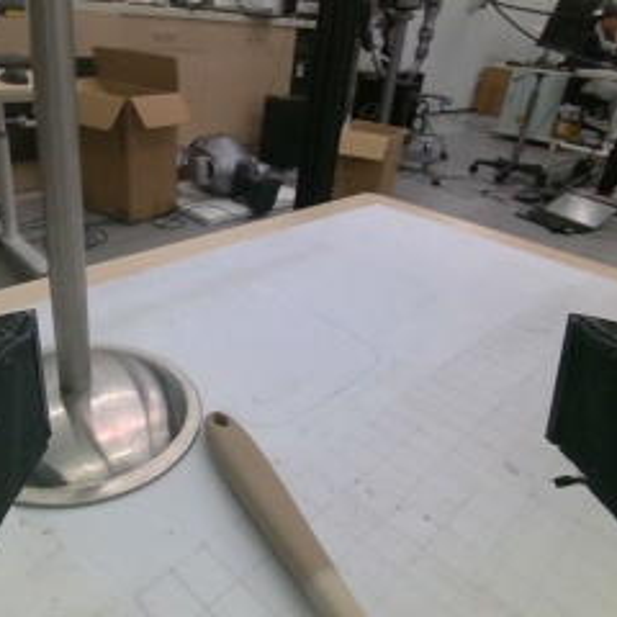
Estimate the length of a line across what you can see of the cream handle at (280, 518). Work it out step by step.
True size ≈ 1.9 cm
Edges: (262, 530), (296, 508)
Size in pixels = √((296 − 262)² + (530 − 508)²) = 40 px
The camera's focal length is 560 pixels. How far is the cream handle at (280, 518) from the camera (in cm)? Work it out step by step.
Depth = focal length × true size ÷ size in pixels = 560 × 1.9 ÷ 40 = 26.6 cm
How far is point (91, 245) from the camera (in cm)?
212.9
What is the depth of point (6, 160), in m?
1.87
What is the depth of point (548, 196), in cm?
323.3
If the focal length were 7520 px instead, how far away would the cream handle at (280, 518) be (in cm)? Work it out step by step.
Depth = focal length × true size ÷ size in pixels = 7520 × 1.9 ÷ 40 = 357.2 cm
